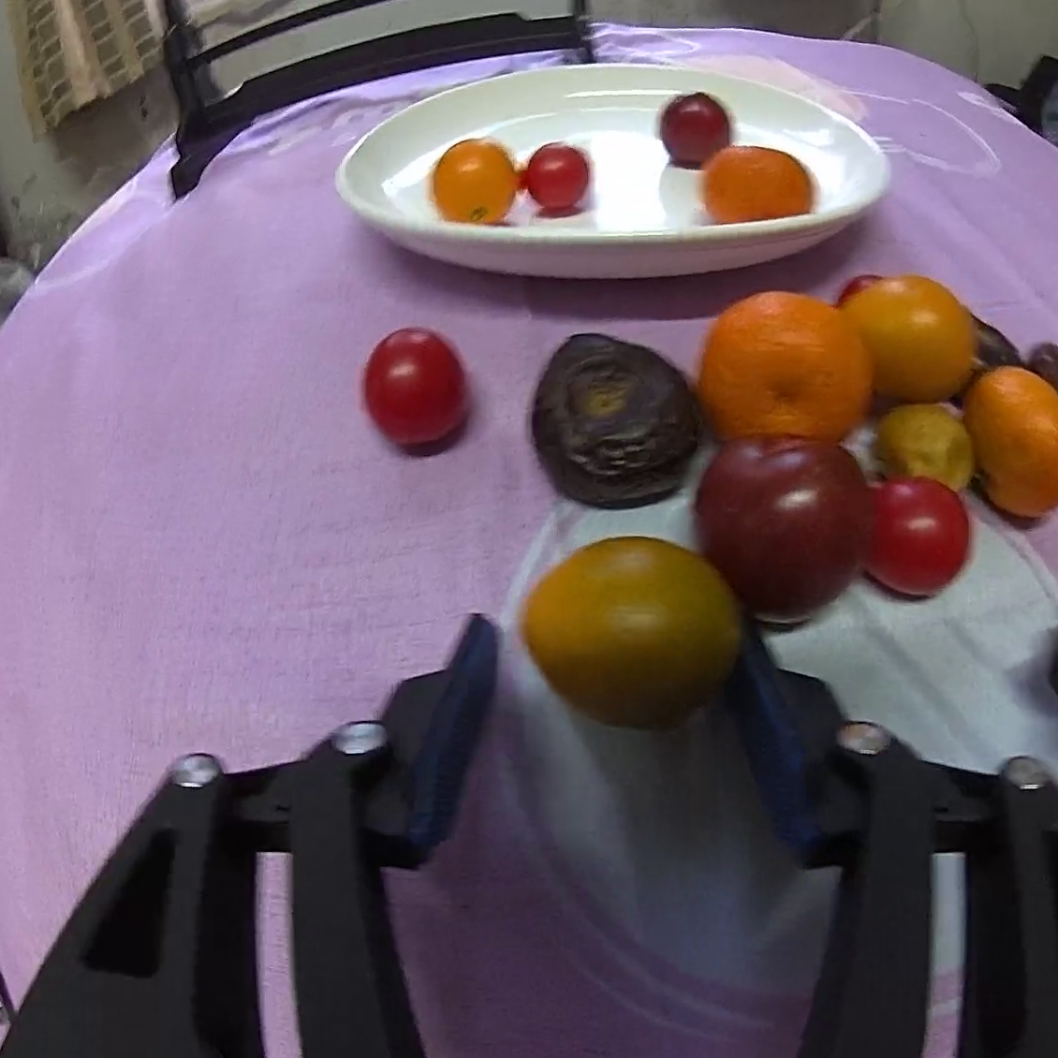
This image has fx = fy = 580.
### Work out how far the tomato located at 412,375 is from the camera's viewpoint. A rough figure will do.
It's roughly 14 centimetres from the lens.

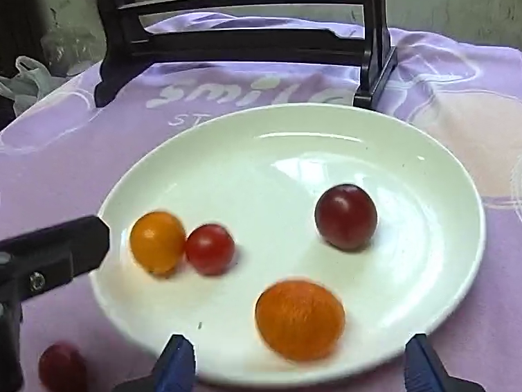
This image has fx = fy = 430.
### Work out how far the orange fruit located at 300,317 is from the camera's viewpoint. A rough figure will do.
It's roughly 20 centimetres from the lens.

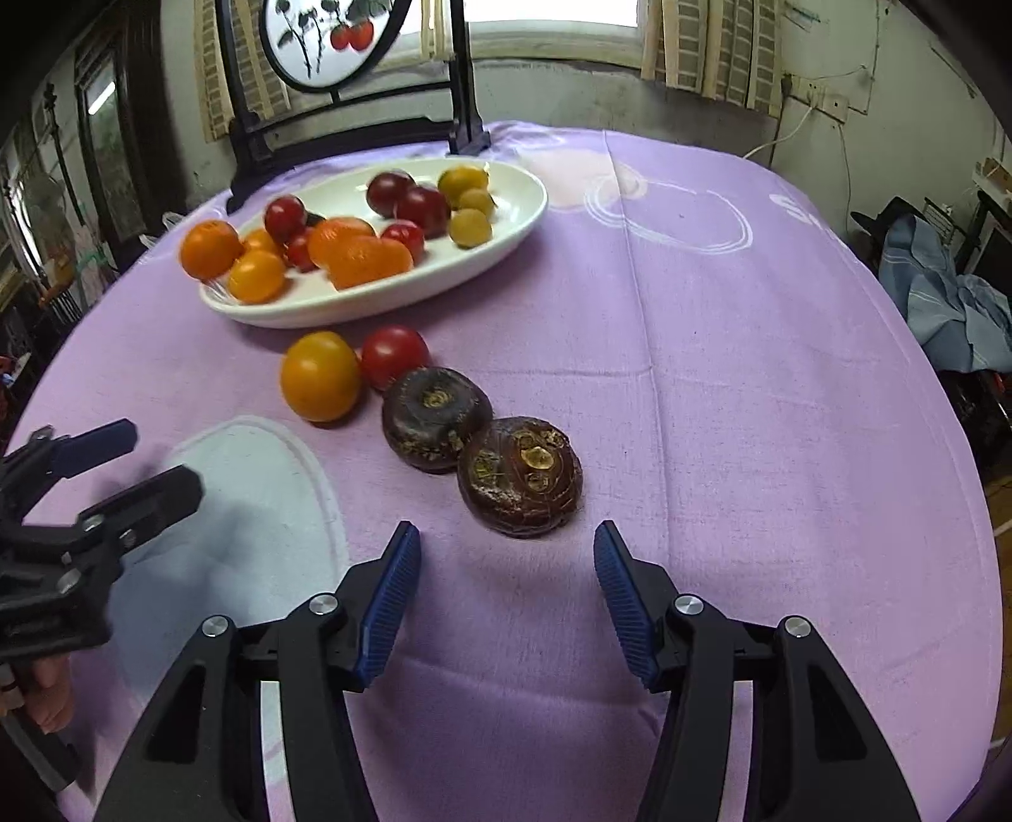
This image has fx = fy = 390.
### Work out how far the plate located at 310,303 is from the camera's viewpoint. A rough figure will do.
It's roughly 15 centimetres from the lens.

